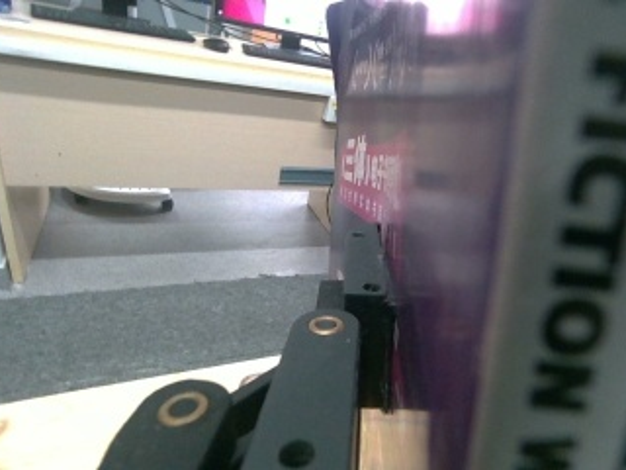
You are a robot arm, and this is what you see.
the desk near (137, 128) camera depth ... 1.24 m
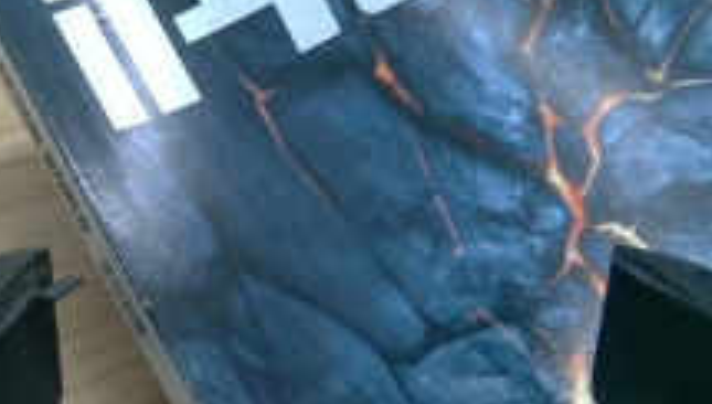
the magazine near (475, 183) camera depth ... 0.12 m
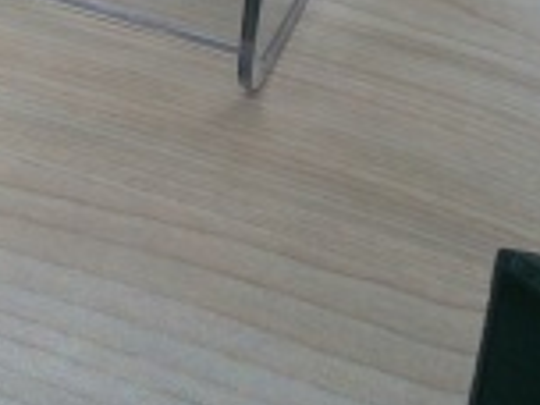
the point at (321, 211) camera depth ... 0.18 m
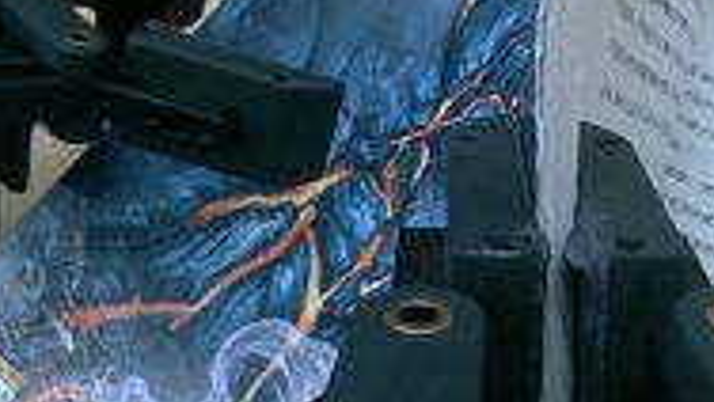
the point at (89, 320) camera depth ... 0.19 m
